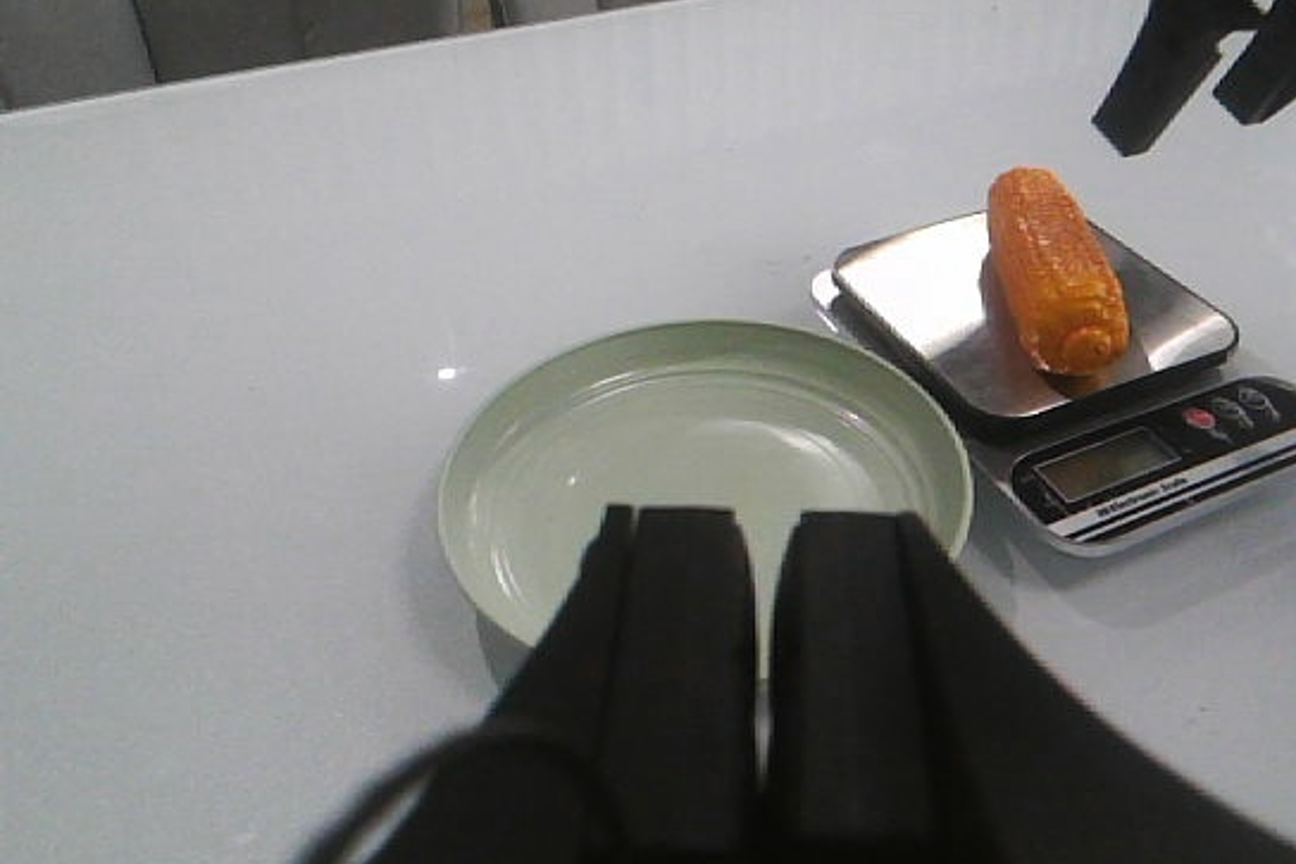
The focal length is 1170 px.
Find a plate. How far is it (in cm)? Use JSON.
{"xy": [770, 422], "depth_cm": 49.1}
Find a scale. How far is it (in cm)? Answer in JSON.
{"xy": [1108, 458], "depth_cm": 45.0}
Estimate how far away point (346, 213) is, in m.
0.658
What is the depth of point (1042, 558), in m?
0.439
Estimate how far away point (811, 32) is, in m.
0.881
